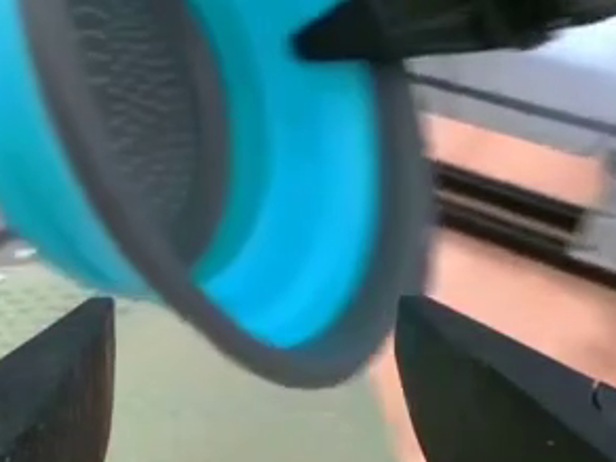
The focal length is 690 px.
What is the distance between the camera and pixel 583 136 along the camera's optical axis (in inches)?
94.87

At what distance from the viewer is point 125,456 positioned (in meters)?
0.306

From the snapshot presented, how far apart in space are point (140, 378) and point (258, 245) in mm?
125

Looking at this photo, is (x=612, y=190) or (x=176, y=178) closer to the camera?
(x=176, y=178)

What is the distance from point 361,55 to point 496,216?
42.9cm

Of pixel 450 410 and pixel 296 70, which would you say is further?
pixel 296 70

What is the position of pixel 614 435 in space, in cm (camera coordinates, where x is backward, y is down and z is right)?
(-6.9, 1.9, 2.8)

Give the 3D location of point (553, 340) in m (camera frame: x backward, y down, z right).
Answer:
(-0.574, 0.084, 0.186)

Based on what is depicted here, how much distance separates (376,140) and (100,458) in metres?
0.216

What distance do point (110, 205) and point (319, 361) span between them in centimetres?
9.6

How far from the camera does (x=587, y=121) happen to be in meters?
2.477

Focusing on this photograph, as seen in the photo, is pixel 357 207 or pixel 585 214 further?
pixel 585 214

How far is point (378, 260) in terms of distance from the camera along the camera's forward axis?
27.1cm

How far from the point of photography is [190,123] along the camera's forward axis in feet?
0.840

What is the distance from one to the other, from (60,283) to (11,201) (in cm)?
24.0

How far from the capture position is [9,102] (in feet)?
0.462

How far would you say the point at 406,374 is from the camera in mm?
107

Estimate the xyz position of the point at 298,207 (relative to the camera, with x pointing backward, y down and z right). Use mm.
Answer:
(-276, -9, -5)

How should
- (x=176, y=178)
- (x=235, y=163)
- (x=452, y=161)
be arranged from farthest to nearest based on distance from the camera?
(x=452, y=161), (x=235, y=163), (x=176, y=178)

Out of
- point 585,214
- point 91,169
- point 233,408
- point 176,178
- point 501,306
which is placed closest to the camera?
point 91,169

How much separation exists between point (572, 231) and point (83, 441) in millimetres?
628

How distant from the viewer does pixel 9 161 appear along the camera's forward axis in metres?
0.150

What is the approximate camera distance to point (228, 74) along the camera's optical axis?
277 millimetres
